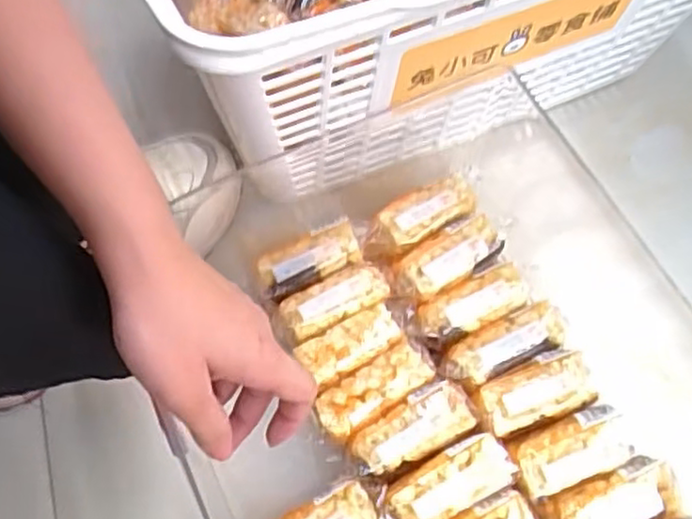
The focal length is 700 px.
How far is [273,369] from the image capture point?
0.323m

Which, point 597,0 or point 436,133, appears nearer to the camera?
point 597,0

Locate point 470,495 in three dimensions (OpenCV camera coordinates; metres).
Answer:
(0.074, 0.141, 0.420)

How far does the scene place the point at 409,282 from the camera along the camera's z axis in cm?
47.7

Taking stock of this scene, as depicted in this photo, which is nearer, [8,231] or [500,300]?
[8,231]

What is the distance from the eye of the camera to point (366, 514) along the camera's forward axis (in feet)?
1.388

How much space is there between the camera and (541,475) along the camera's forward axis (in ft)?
1.415

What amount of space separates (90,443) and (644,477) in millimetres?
365

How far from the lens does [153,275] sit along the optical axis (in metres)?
0.286

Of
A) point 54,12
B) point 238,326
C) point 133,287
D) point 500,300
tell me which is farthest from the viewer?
point 500,300

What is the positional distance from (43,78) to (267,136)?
197 mm

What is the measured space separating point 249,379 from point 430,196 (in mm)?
236

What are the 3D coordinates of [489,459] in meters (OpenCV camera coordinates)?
(0.087, 0.121, 0.429)

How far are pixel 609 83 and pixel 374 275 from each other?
0.280 metres

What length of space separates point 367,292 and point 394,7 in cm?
19.2

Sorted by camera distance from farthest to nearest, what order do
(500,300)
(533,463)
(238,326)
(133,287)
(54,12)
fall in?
(500,300), (533,463), (238,326), (133,287), (54,12)

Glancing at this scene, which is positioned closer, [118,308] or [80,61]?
[80,61]

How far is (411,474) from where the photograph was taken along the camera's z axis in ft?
1.404

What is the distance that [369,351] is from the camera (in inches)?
18.20

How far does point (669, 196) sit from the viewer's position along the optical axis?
22.52 inches

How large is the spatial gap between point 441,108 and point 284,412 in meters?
0.247

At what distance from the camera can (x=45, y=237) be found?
29.2 cm

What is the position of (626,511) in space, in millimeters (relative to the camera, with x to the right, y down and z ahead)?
(168, 151, 426)
